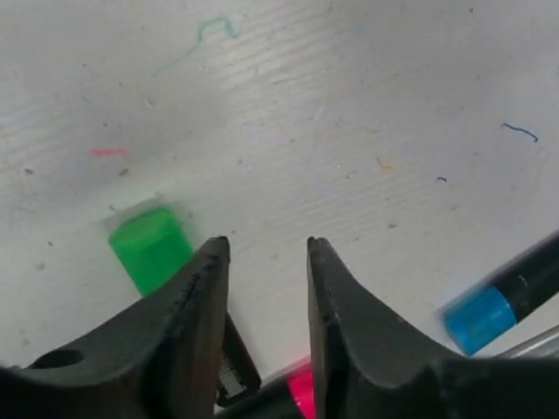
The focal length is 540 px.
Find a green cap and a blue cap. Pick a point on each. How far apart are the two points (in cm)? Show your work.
Green cap: at (150, 247), depth: about 21.0 cm
Blue cap: at (477, 318), depth: about 27.8 cm
Difference across the image: about 15.7 cm
Depth difference = 27.8 - 21.0 = 6.8 cm
Straight-line distance = sqrt(difference across the image^2 + depth difference^2) = sqrt(15.7^2 + 6.8^2) = 17.1 cm
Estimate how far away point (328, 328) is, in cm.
8.7
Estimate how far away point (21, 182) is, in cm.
20.0
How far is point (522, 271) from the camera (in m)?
0.28
